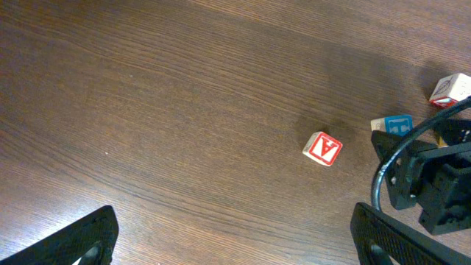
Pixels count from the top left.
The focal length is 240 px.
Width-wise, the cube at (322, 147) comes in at 3cm.
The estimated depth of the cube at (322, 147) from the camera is 27cm.
